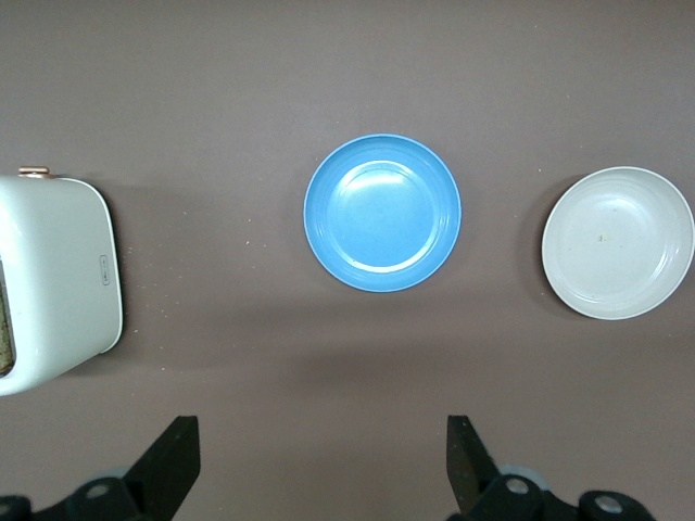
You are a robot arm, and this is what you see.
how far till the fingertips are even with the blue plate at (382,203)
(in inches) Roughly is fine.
About 15in.
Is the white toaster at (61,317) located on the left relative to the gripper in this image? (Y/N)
Y.
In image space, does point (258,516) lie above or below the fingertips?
Below.
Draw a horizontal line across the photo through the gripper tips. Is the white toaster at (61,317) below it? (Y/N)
N.
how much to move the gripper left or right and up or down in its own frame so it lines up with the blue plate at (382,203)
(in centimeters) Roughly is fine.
Right by 5cm, then up by 11cm.
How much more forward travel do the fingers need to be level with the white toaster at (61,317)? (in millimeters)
About 273mm.
